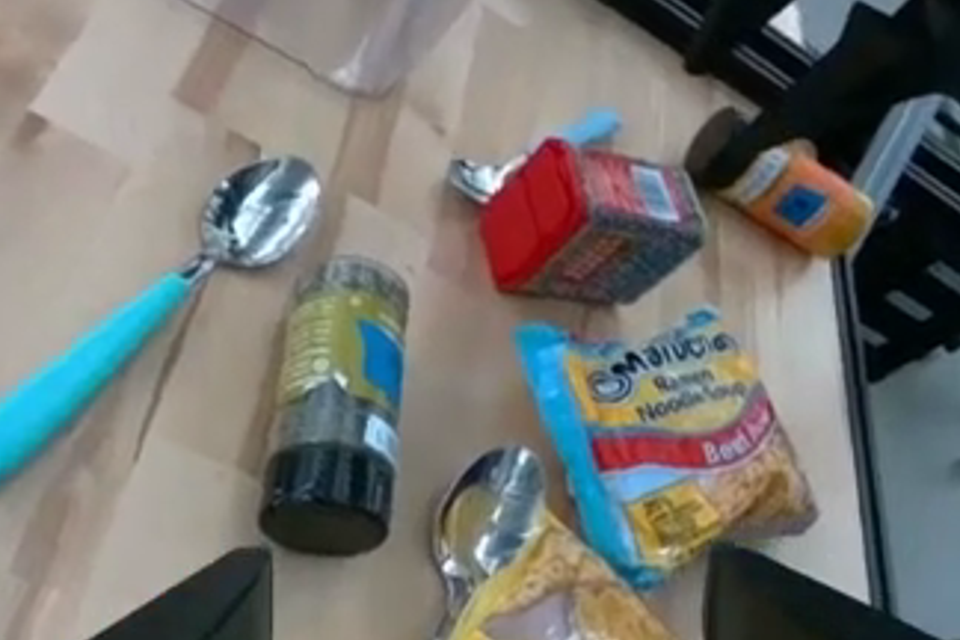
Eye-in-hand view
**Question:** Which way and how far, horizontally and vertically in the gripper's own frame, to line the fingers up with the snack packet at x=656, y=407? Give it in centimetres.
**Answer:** Right by 9.4 centimetres and down by 8.1 centimetres.

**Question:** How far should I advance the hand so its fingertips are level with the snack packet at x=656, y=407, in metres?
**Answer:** 0.293 metres.

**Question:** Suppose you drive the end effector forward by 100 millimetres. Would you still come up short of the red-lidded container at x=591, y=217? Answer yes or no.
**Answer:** Yes.

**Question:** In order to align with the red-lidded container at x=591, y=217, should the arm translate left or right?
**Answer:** Right.

